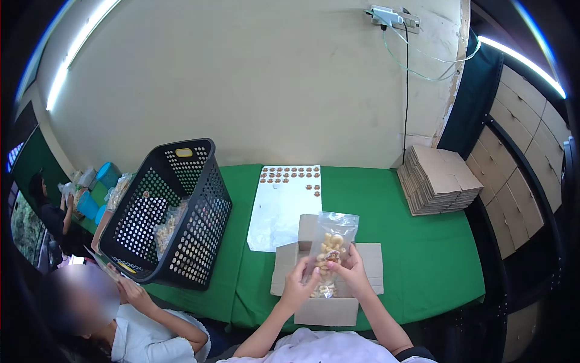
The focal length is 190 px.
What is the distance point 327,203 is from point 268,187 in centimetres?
30.6

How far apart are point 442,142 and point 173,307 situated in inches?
60.73

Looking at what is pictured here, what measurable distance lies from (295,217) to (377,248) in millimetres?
381

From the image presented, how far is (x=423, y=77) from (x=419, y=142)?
0.373 m

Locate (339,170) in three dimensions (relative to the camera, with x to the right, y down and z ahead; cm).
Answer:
(25.6, -7.9, 99.9)

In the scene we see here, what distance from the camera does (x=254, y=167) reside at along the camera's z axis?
103.6 cm

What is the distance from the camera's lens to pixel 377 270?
1.806ft

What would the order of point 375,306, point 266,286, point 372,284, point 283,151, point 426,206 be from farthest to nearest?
point 283,151, point 426,206, point 266,286, point 372,284, point 375,306

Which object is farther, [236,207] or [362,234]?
[236,207]

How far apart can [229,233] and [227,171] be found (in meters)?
0.416

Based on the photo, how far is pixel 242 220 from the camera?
80.9 centimetres

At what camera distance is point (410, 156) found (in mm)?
832

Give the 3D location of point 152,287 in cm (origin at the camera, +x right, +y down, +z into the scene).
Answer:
(-51.9, 38.1, 45.3)

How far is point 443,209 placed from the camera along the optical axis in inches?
28.96

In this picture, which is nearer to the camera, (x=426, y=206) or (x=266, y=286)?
(x=266, y=286)

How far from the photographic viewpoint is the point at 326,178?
0.955 meters

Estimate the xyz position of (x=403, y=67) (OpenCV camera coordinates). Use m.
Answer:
(0.426, -0.450, 0.516)

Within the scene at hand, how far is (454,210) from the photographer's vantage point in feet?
2.472

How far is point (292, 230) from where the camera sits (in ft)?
2.530

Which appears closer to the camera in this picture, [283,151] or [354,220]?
[354,220]

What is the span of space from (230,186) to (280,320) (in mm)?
755

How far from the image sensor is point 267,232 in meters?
0.769

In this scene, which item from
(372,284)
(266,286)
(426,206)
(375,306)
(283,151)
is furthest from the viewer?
(283,151)
